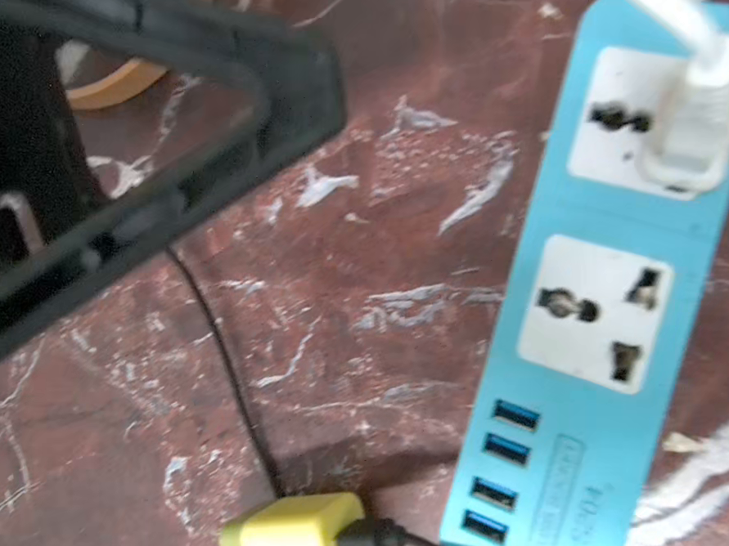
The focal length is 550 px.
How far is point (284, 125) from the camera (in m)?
0.094
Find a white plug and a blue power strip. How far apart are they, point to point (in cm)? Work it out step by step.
White plug: pixel (687, 153), depth ≈ 13.6 cm
Blue power strip: pixel (562, 436), depth ≈ 15.1 cm
Difference in the image plane ≈ 7.4 cm
Depth difference = 15.1 - 13.6 = 1.5 cm
Straight-line distance = √(difference in the image plane² + depth difference²) = √(7.4² + 1.5²) = 7.6 cm
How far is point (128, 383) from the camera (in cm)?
23.6
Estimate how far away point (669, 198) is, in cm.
14.5
